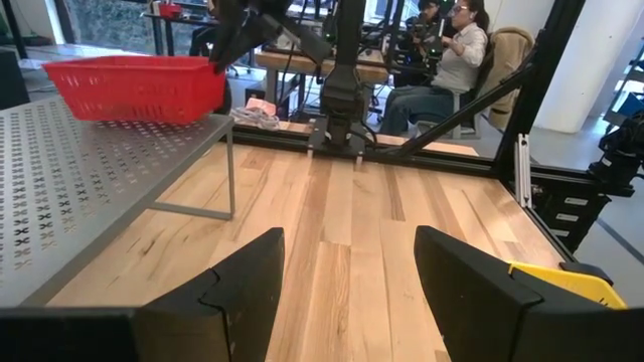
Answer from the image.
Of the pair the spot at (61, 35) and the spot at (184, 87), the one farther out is the spot at (61, 35).
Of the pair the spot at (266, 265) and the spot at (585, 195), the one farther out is the spot at (585, 195).
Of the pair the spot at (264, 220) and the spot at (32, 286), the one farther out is the spot at (264, 220).
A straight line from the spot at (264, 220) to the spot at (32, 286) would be 0.331 m long.
